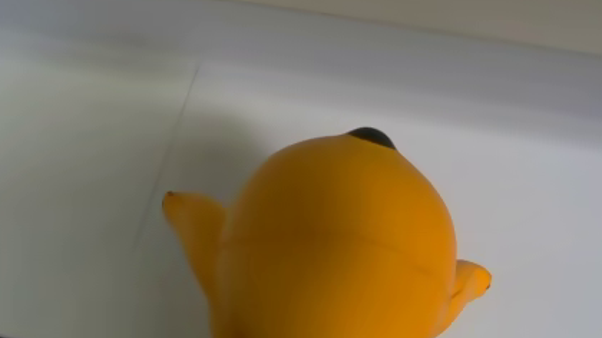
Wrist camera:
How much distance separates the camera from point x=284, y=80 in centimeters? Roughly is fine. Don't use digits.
twenty-four centimetres
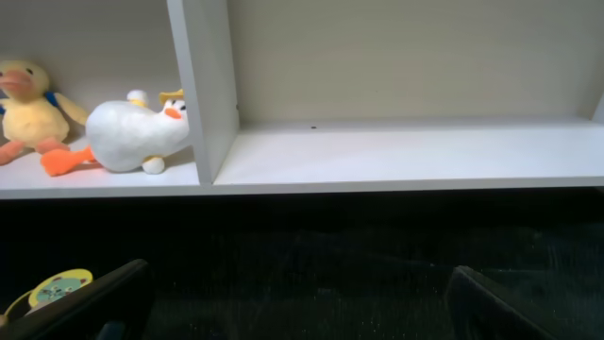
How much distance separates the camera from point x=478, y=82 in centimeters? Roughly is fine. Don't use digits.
forty-six centimetres
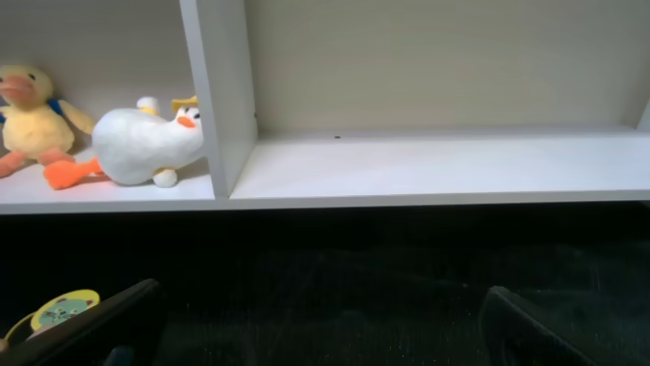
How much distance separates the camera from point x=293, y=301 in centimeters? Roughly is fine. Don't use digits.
thirty-one centimetres
